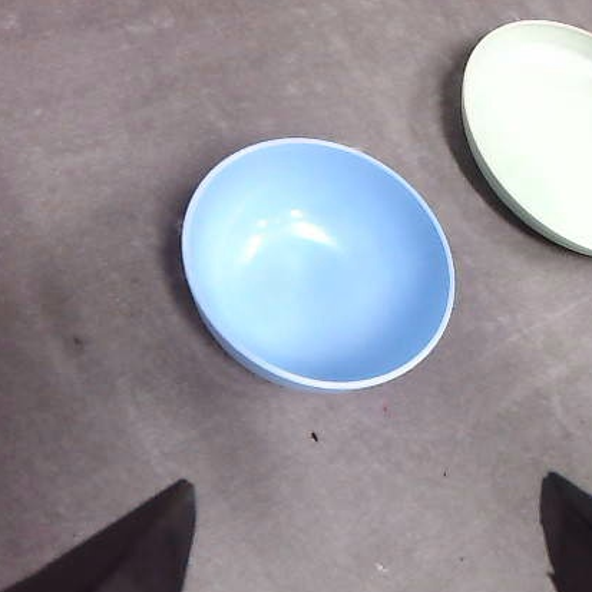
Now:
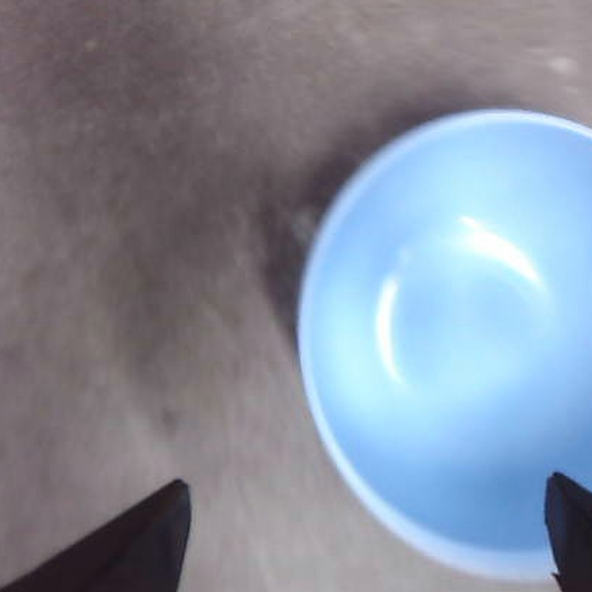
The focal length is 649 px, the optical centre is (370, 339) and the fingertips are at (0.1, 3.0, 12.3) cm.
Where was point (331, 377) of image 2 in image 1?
[207, 290]
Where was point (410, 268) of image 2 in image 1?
[258, 238]
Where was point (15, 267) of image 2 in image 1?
out of view
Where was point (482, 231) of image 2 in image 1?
[306, 220]
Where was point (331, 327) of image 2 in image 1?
[204, 261]
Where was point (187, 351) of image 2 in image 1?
[94, 299]
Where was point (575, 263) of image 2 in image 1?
[364, 241]
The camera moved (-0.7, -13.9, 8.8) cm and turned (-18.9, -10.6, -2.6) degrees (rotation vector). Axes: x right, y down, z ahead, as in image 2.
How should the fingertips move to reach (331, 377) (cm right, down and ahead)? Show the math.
In image 1: (207, 290)
Lens distortion: small
With the camera's turn undone = (207, 290) rotated by (18.9, 10.6, 2.6) degrees = (331, 60)
Parallax in y = 60 - 377 = -317 px
Pixels from centre = 60 - 339 = -279 px
Depth = (focal length · move down - pixels from centre · move ahead) / parallax = (649 · (-13.9) - (-279) · 8.8) / (-317) = (-9021.1 - (-2455.2)) / (-317) = -6565.9 / (-317) = 20.7 cm
Right of the camera = (x - centre x) · depth / focal length = (331 - 370) · 20.7 / 649 = -1.2 cm
Down from the camera = (y - centre y) · depth / focal length = (377 - 339) · 20.7 / 649 = 1.2 cm
From the fingertips = (right, down, depth) - fingertips = (-1.2, 1.2, 20.7) - (0.1, 3.0, 12.3) = (-1.3, -1.8, 8.4) cm
Would the fingertips close on that exact spot? no
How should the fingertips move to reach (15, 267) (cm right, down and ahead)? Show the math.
In image 1: out of view, so can't triangulate
Depth by eye ≈ 22.9 cm
Right of the camera = (x - centre x) · depth / focal length = (15 - 370) · 22.9 / 649 = -12.5 cm
Down from the camera = (y - centre y) · depth / focal length = (267 - 339) · 22.9 / 649 = -2.5 cm
From the fingertips = (right, down, depth) - fingertips = (-12.5, -2.5, 22.9) - (0.1, 3.0, 12.3) = (-12.6, -5.5, 10.6) cm
Would the fingertips close on that exact spot? no
